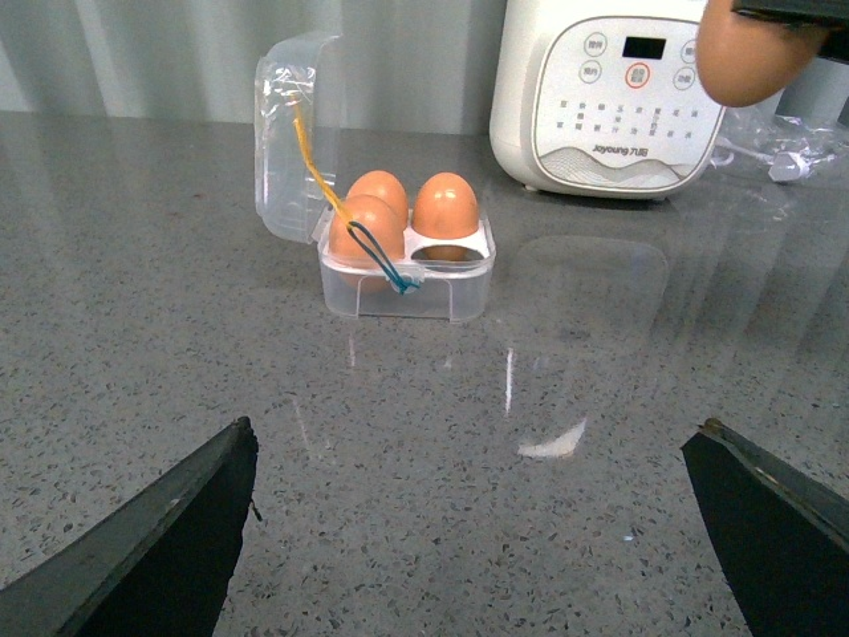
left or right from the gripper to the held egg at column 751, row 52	right
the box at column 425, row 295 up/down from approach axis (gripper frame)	down 6.2 centimetres
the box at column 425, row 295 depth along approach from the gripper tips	18.4 centimetres
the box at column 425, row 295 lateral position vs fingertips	left 0.8 centimetres
